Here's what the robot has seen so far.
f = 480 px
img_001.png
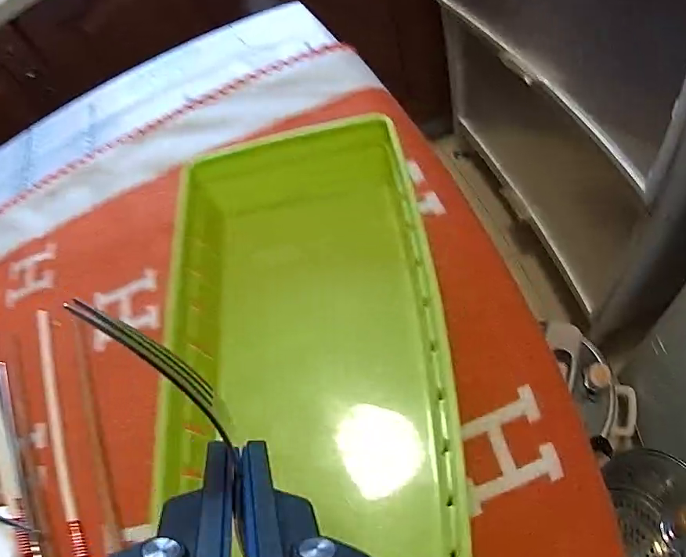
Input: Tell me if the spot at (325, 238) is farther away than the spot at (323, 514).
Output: Yes.
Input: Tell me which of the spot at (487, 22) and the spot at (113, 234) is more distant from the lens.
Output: spot at (487, 22)
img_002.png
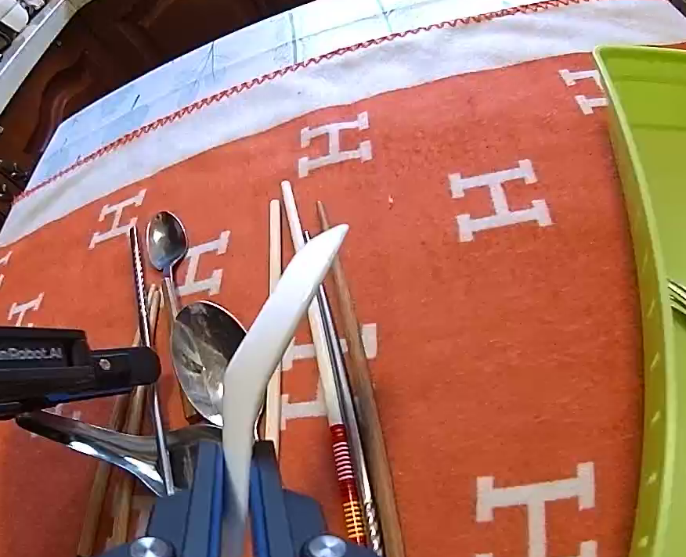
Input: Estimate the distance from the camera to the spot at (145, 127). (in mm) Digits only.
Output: 391
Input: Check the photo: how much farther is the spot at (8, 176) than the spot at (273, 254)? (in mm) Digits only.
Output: 270
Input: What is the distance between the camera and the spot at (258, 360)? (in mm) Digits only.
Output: 113
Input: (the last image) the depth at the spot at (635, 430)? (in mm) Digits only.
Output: 149
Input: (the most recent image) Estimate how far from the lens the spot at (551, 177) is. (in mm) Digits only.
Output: 220
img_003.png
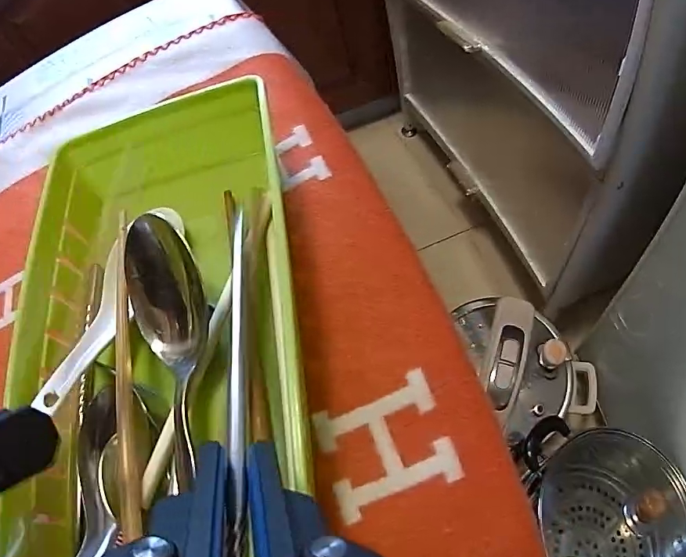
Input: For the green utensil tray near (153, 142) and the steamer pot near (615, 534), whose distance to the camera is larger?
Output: steamer pot
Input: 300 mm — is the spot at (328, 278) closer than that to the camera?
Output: Yes.
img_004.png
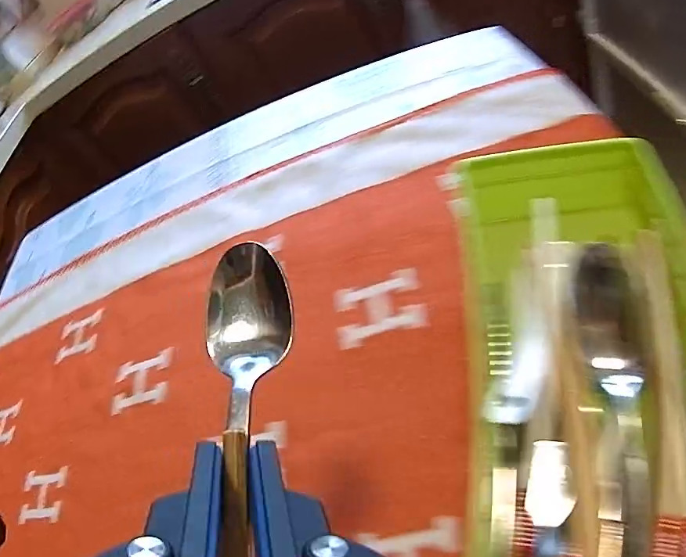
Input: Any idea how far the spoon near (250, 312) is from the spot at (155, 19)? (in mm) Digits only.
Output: 768
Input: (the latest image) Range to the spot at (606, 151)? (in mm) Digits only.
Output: 242
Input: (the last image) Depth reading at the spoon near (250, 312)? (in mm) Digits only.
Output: 144
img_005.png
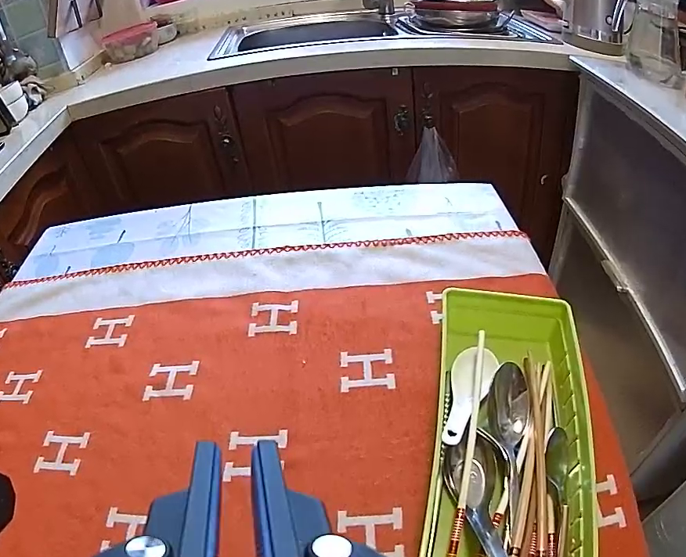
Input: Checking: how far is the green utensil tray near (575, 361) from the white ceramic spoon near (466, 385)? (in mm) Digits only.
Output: 92
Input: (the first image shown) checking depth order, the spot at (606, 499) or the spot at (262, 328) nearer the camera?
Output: spot at (606, 499)
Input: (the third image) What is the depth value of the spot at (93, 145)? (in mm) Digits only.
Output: 220
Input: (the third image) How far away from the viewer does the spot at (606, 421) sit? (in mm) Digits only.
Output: 691
